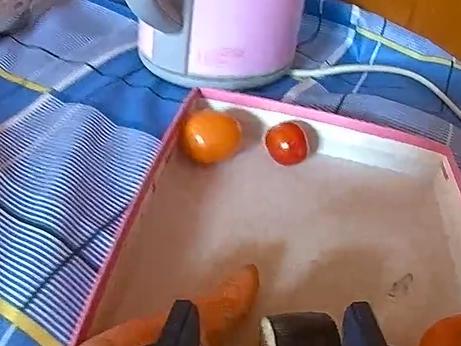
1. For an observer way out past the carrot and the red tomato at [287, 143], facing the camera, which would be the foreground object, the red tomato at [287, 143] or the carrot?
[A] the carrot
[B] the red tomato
[B]
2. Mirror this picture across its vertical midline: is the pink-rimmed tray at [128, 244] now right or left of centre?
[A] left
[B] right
[B]
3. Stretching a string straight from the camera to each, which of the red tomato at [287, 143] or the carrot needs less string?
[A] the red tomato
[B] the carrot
[B]
